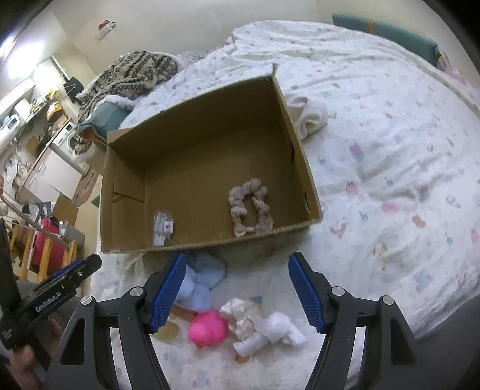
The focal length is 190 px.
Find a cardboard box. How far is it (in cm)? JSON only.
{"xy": [179, 164], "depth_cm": 31.1}
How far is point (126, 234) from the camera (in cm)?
25.7
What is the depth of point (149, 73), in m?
0.644
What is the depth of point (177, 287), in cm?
9.5
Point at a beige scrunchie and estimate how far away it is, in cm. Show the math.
Pixel: (254, 186)
Opposite edges: (230, 210), (266, 204)
Span in pixels = sqrt((266 - 230)^2 + (210 - 204)^2) = 36 px
True span ≈ 4.8 cm
Depth = focal length * true span / span in pixels = 190 * 4.8 / 36 = 25.3 cm
